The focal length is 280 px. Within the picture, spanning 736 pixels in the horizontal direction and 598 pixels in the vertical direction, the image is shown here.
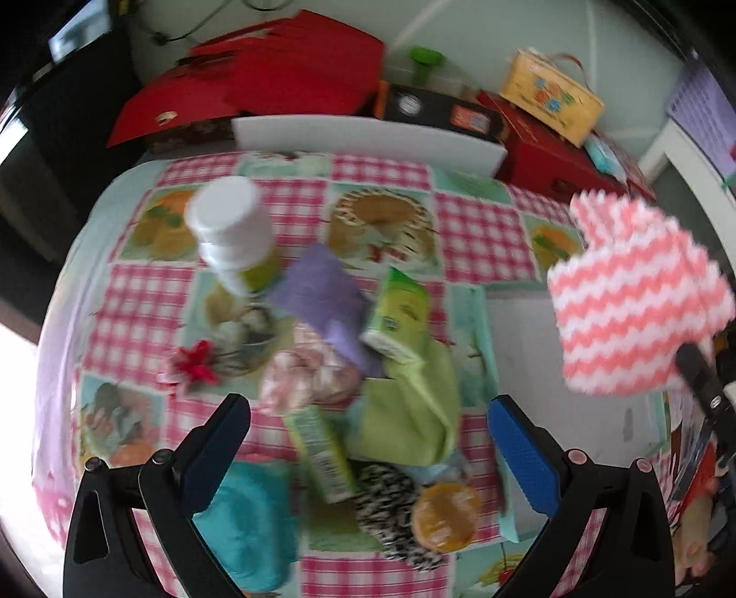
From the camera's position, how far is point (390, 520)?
0.152 metres

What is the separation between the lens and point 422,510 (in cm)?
14.2

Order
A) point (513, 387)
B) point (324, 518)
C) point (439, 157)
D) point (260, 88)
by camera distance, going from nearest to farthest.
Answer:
1. point (324, 518)
2. point (513, 387)
3. point (260, 88)
4. point (439, 157)

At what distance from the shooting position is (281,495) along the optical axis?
117mm

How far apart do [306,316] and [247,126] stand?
13.12 inches

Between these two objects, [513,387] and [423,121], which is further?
[423,121]

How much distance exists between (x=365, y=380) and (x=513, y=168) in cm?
43.1

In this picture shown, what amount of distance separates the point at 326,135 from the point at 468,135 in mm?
204

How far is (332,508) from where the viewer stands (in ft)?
0.582

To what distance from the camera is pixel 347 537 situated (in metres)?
0.169

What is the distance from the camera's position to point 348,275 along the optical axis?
0.209 metres

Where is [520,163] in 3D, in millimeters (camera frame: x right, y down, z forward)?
(262, -260, 375)

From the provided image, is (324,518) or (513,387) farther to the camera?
(513,387)

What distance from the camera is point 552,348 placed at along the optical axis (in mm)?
244

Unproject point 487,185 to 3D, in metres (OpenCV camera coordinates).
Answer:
(0.165, -0.178, 0.329)

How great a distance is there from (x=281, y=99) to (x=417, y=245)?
11.05 inches

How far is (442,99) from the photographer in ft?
0.952
